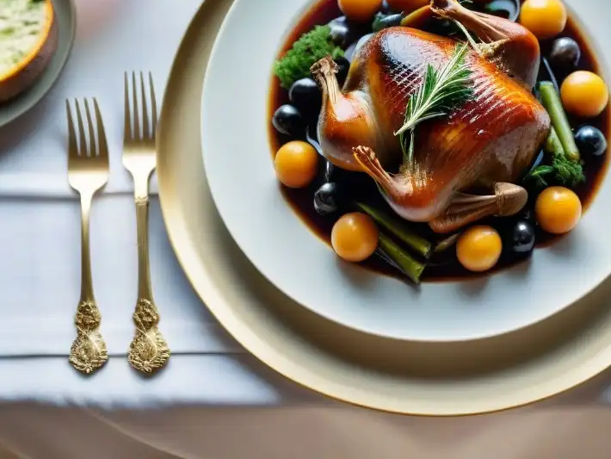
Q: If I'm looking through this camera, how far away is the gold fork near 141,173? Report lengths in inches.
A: 31.9 inches
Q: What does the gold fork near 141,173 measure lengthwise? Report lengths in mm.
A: 181 millimetres
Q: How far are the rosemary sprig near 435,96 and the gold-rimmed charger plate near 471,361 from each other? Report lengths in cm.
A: 15.4 centimetres
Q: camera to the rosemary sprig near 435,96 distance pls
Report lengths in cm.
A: 76.5 centimetres
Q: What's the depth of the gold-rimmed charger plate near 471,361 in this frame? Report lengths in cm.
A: 76.4 centimetres
